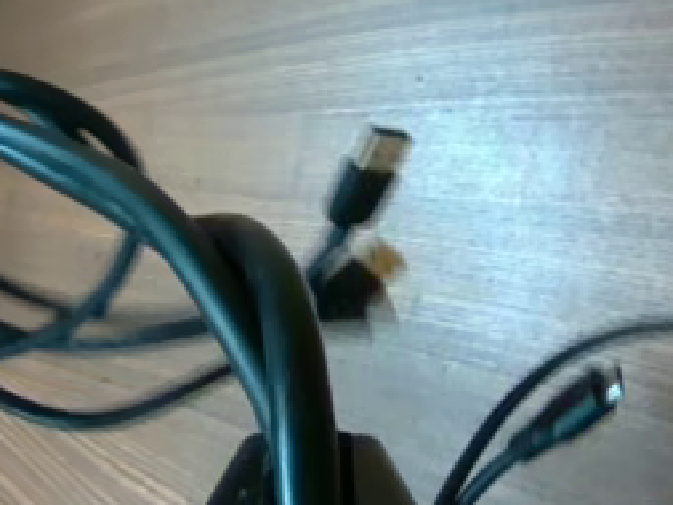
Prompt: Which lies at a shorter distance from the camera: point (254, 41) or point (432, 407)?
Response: point (432, 407)

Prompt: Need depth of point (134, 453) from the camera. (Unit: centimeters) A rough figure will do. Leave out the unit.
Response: 57

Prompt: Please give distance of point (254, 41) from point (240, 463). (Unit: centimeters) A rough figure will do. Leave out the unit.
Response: 48

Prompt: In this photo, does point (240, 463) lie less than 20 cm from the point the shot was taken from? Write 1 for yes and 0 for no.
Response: 1

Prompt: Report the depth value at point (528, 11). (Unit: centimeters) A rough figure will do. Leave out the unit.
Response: 40

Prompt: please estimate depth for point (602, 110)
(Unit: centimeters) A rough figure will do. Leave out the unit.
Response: 37

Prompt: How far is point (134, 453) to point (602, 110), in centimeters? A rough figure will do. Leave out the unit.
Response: 37

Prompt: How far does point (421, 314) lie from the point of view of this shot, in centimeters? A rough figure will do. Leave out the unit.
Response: 42

